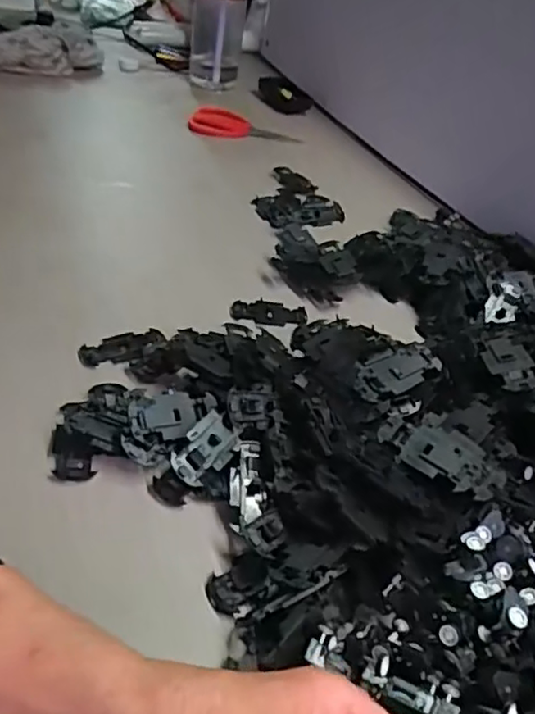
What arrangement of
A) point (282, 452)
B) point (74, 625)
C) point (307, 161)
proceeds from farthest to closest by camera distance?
point (307, 161), point (282, 452), point (74, 625)

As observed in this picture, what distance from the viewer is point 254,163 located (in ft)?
2.63

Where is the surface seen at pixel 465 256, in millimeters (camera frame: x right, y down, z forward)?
(182, -92, 580)

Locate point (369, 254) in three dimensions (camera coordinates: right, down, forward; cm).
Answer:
(9.8, -9.8, 60.0)

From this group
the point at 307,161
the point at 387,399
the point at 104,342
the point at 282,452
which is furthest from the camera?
the point at 307,161

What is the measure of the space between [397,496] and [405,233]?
0.35m

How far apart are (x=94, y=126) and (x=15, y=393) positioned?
53.2cm

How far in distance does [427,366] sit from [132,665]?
282 millimetres

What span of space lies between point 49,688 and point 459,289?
44.6 cm

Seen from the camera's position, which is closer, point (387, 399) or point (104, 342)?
point (387, 399)

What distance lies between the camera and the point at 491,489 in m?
0.39

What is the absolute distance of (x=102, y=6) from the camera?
1089mm

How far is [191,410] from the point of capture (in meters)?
0.42

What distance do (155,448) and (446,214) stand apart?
49.8 cm

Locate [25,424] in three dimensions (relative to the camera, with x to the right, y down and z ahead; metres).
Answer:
(-0.156, 0.043, 0.410)

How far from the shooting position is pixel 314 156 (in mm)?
830

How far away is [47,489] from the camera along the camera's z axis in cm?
37.8

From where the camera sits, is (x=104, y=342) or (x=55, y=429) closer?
(x=55, y=429)

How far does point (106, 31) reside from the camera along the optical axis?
3.509 ft

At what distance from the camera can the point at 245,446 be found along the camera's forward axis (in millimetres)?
402

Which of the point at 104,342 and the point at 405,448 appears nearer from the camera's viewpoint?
the point at 405,448

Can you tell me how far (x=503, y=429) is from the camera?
41.4 centimetres

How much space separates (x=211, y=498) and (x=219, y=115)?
2.010ft
